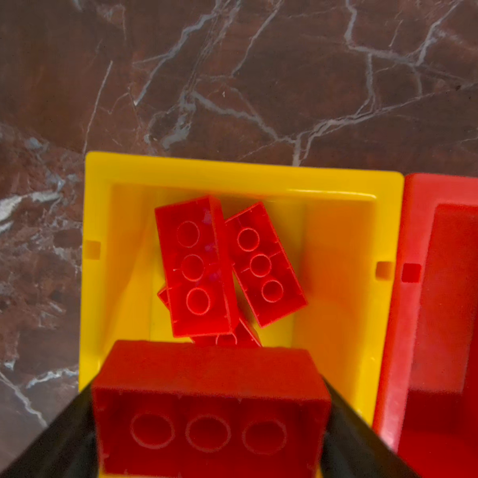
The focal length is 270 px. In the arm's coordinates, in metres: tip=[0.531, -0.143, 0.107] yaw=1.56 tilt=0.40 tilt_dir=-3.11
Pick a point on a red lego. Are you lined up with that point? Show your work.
Red lego: at (202, 412)
Spot straight below the gripper: (205, 393)
Error right in the image ≈ -0.001 m
Error up in the image ≈ 0.009 m (measured in the arm's xy plane; from this camera angle, the point appears below the landing spot)
Image right, in the arm's axes = (cos(yaw), sin(yaw)) = (cos(1.56), sin(1.56)) = (0.011, 1.000)
Image up, in the arm's axes = (-sin(yaw), cos(yaw)) = (-1.000, 0.011)
Move = error right * image right + error up * image up = -0.001 * (0.011, 1.000) + 0.009 * (-1.000, 0.011) = (-0.009, -0.001) m
Target = tip + move = (0.531, -0.143) + (-0.009, -0.001) = (0.522, -0.144) m
Length of the move = sqrt((-0.009)^2 + (-0.001)^2) = 0.009 m
Lined up (within 0.02 m)? 0.009 < 0.02, so yes
